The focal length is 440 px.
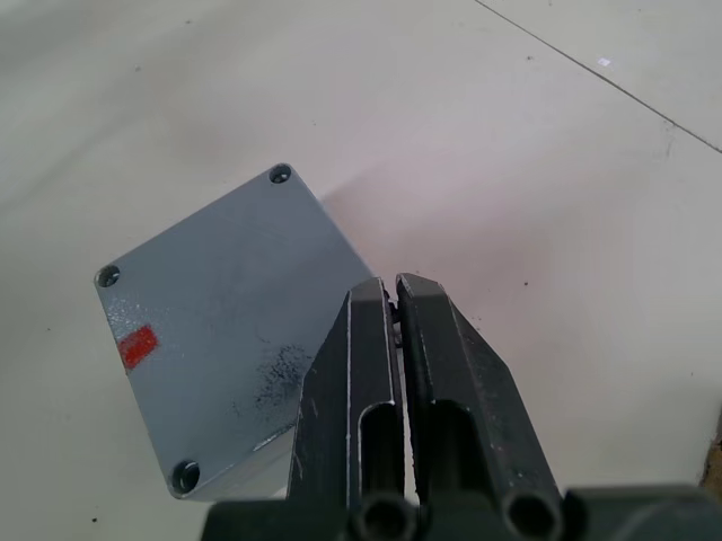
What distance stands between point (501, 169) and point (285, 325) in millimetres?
131

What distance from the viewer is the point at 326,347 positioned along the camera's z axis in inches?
3.03

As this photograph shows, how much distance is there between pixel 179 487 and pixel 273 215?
7.6cm

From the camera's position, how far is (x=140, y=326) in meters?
0.121

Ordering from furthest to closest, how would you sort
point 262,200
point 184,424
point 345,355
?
point 262,200
point 184,424
point 345,355

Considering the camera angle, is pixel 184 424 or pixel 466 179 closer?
pixel 184 424

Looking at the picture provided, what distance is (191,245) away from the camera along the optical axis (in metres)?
0.132

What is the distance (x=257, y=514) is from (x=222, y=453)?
0.183 ft

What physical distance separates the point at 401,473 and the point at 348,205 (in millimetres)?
151

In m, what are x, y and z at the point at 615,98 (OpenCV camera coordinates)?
(0.121, -0.082, 0.209)

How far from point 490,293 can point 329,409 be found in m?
0.120

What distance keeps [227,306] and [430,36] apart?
205mm

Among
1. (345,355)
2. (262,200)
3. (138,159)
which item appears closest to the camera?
(345,355)

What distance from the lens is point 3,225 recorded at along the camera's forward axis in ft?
0.742

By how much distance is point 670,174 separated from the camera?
0.609 feet

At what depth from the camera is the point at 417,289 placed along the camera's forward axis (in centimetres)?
9.3

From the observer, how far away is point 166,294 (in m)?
0.125

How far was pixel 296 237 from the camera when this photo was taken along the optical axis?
130 millimetres

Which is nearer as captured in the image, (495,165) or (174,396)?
(174,396)

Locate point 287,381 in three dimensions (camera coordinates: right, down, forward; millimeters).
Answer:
(-19, 28, 108)

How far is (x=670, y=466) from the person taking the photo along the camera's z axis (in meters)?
0.137

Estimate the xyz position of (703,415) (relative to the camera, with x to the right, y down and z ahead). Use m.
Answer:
(0.110, 0.047, 0.142)

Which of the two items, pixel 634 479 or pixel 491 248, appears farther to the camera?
pixel 491 248
